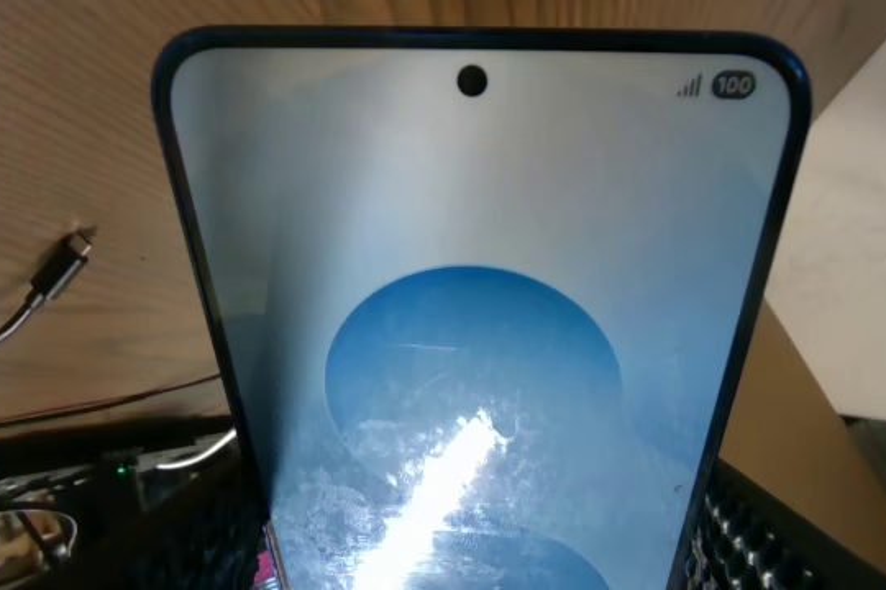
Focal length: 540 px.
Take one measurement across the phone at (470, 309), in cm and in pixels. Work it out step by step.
Actual span ~ 7.6 cm
Edges: (205, 307), (756, 312)
Span in the image = sqrt((756 - 205)**2 + (312 - 307)**2) = 551 px
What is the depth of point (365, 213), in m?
0.069
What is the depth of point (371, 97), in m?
0.063
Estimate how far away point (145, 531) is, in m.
0.064
